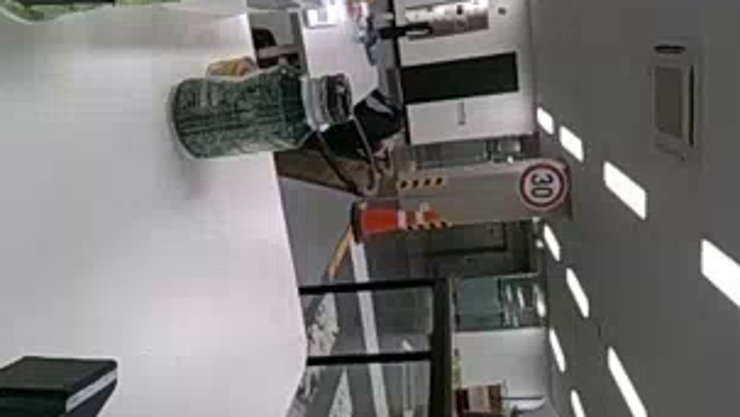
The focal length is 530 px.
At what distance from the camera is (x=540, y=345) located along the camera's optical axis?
1019.3 centimetres

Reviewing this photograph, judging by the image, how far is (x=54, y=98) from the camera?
281 millimetres

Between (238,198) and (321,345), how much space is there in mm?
3320

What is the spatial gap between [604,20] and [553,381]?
680.5 centimetres

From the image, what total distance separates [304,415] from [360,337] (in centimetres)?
175.6

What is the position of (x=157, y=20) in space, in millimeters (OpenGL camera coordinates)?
(-161, 142, -390)

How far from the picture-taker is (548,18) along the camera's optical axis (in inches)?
339.50

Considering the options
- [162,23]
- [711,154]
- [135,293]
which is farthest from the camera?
[711,154]

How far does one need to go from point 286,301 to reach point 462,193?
687.8 cm

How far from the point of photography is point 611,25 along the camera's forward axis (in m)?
5.453

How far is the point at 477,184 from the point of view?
7.170 meters

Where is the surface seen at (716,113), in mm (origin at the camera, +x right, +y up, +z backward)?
(2327, 642, -3528)

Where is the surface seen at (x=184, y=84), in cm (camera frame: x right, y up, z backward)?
(-14.8, 10.0, -41.5)

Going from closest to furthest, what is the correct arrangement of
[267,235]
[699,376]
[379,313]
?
[267,235], [699,376], [379,313]

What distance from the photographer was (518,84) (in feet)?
33.819

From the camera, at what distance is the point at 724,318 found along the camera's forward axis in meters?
3.745

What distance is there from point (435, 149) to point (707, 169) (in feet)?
24.026

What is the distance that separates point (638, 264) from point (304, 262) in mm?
3464

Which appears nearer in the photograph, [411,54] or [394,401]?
[394,401]

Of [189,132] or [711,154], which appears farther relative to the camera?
[711,154]

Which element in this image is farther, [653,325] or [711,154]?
[653,325]

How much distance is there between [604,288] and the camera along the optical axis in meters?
6.732

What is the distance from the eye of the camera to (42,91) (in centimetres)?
27.2
